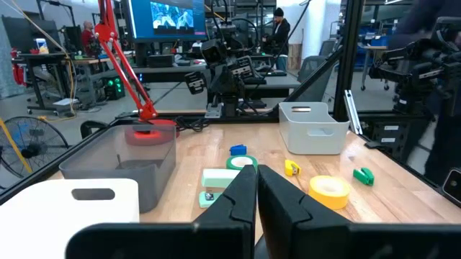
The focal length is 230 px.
Prompt: Relative to my gripper, is the yellow roll on the left or the right? Format: JSON
Response: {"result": "right"}

Prompt: Distance from the jaw tips to the yellow roll along the approach axis? (Unit: centimeters) Format: JSON
Response: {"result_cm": 22.2}

Prompt: In the eye-in-hand camera, how far vertically is the yellow roll from the gripper's approach line? (Unit: centimeters) Format: JSON Use signs: + is up.
Response: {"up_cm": -16.0}

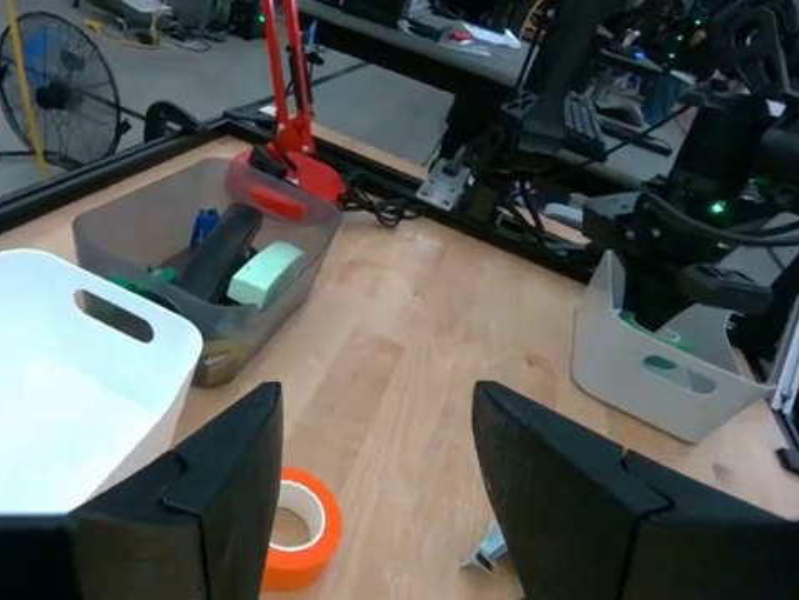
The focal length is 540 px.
Prompt: Relative to my gripper, is the dark stapler @ [213, 250] on the left or the right? Format: JSON
Response: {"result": "left"}

Prompt: Distance from the jaw tips to the dark stapler @ [213, 250] along the approach axis? (Unit: centimeters) Format: JSON
Response: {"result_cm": 32.1}

